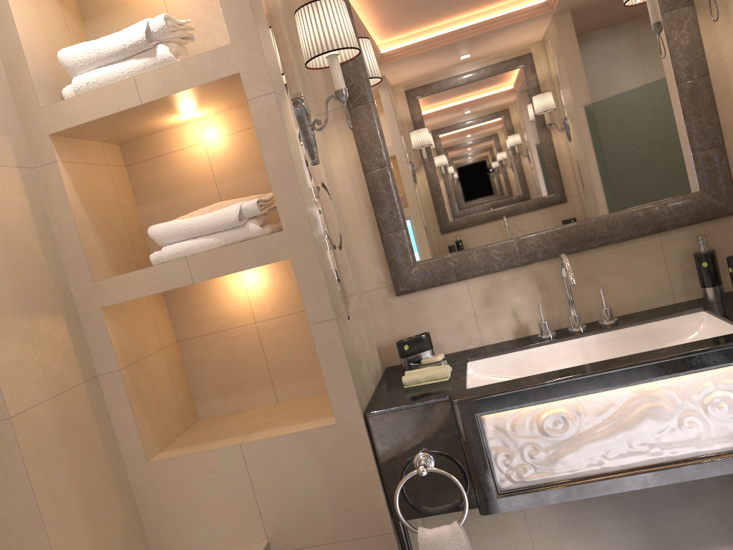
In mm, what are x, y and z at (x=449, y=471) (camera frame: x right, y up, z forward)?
(231, -548, 1770)

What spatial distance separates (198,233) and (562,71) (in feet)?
4.12

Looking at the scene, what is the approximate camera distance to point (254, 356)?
2.22 meters

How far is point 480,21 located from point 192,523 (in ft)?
5.96

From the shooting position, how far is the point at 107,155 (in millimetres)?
2118

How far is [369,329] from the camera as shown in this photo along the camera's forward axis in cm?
217

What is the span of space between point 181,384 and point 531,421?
121cm

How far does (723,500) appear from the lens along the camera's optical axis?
2065 millimetres

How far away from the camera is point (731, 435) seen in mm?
1615

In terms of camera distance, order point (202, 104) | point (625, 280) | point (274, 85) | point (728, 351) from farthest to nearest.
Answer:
point (625, 280) > point (202, 104) > point (274, 85) > point (728, 351)

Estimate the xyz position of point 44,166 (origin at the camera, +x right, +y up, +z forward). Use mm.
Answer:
(-939, 317, 1854)

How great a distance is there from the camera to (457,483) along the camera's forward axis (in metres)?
1.70

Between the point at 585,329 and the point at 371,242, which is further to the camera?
the point at 371,242

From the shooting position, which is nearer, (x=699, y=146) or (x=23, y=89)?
(x=23, y=89)

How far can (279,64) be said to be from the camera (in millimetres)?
1845

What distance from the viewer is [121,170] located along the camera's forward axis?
2180 mm

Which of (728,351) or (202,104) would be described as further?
(202,104)

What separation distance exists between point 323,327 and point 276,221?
0.53m

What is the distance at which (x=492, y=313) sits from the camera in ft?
7.18

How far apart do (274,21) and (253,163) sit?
46cm

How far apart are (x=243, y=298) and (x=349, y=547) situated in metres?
0.88

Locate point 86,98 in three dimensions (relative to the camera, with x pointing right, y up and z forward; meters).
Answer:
(-0.80, 0.50, 1.81)

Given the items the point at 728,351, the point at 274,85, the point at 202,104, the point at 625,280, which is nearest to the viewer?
the point at 728,351
